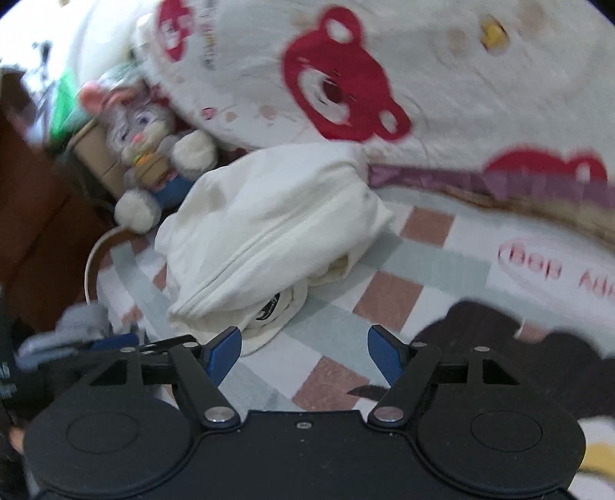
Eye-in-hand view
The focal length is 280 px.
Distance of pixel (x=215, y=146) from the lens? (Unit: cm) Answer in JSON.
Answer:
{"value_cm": 68.2}
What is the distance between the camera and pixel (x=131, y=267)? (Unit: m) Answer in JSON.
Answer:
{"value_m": 0.619}
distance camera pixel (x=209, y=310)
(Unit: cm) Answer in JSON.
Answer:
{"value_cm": 33.3}
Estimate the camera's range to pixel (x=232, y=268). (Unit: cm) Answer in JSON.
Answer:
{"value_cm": 32.4}
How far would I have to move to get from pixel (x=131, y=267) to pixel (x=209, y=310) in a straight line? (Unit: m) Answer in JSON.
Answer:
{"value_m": 0.429}
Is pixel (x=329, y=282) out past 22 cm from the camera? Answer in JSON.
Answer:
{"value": true}
